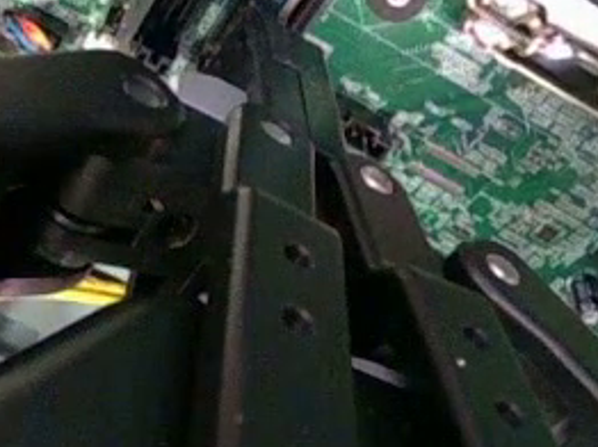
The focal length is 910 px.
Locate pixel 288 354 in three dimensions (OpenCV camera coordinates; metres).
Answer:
(-0.001, 0.012, 0.083)

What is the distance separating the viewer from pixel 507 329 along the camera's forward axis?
118mm

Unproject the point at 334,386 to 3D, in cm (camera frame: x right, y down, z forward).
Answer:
(0.3, 1.4, 8.3)

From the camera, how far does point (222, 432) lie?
0.072 meters

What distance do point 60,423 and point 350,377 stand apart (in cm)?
2.7

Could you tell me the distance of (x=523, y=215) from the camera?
0.707 feet

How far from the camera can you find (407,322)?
0.103 m

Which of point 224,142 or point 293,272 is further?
point 224,142

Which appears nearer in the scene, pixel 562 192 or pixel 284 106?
pixel 284 106

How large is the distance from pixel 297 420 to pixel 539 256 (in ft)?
0.512

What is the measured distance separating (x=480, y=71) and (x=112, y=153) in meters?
0.106

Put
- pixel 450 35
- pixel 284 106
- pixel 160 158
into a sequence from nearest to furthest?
pixel 160 158 → pixel 284 106 → pixel 450 35

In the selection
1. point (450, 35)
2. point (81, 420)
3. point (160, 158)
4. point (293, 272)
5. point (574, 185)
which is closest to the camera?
point (81, 420)

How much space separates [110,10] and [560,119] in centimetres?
9.9

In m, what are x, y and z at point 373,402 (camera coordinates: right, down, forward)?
(0.007, 0.018, 0.096)

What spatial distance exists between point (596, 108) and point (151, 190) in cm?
11.7

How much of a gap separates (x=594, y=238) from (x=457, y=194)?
35mm

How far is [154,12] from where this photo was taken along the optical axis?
6.99 inches

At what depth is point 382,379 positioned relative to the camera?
100mm

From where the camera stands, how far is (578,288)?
22.5 centimetres

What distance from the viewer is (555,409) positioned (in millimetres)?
113

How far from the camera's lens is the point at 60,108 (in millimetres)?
103

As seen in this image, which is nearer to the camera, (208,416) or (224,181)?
(208,416)
